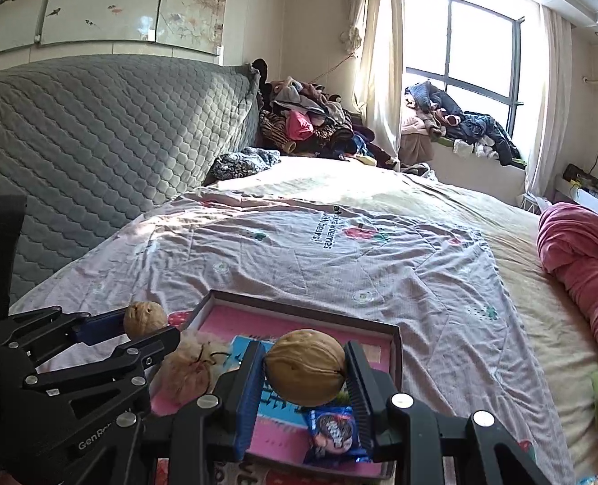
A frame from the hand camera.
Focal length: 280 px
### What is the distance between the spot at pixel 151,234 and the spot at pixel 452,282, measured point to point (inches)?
approximately 28.4 inches

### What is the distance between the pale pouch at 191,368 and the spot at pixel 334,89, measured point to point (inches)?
approximately 99.9 inches

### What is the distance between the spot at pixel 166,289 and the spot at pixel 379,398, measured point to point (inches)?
approximately 19.2 inches

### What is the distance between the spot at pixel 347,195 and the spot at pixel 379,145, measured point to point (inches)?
approximately 55.9 inches

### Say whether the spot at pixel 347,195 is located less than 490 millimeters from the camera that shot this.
no

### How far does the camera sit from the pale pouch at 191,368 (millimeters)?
approximately 295 millimeters

